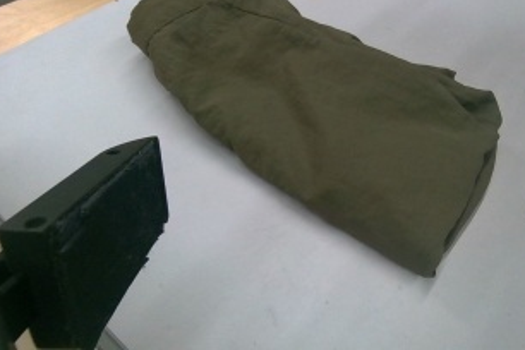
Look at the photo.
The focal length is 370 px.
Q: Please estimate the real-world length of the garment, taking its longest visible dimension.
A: Around 0.299 m.
